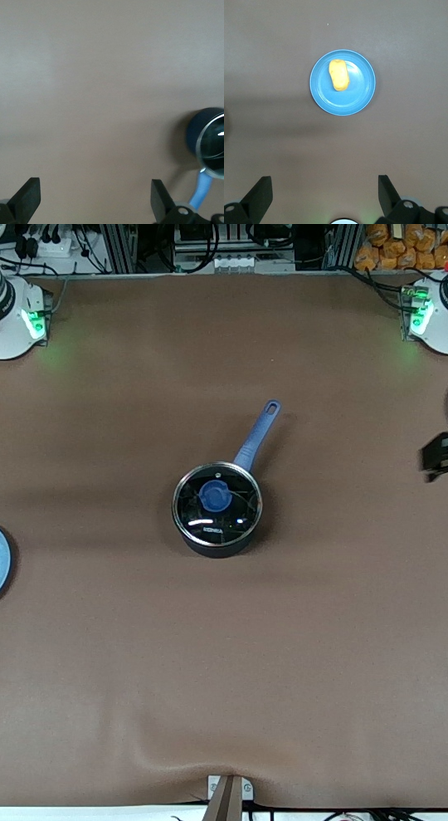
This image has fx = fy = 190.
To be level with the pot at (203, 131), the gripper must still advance 11 in.
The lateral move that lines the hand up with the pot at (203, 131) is 10 in right.
